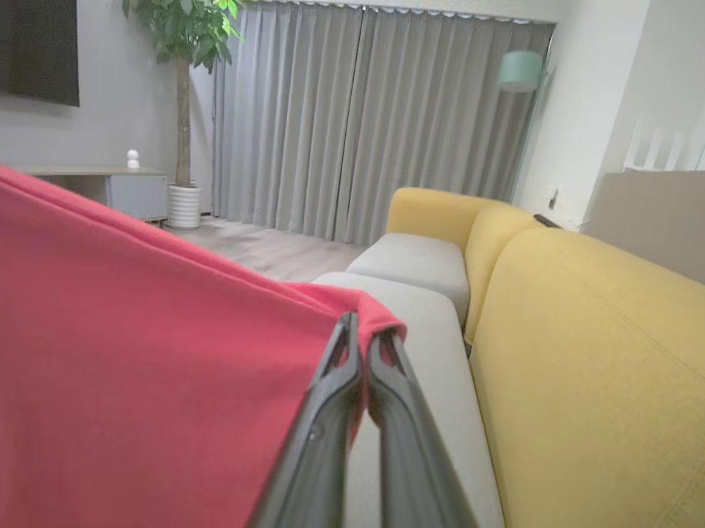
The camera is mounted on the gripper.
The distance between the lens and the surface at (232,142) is 3.717 m.
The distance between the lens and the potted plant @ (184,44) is 2.874 m.
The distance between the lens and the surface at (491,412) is 0.781 m.
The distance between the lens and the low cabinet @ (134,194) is 2.526 m.
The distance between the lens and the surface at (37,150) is 2.182 m.
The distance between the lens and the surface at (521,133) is 3.040 m.
